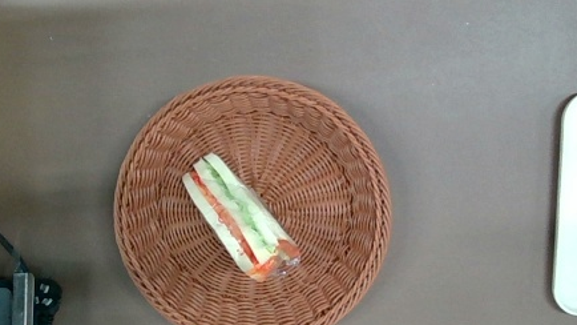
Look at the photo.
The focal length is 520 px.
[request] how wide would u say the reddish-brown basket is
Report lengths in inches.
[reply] 11.4 inches
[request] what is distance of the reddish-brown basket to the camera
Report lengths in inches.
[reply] 22.6 inches
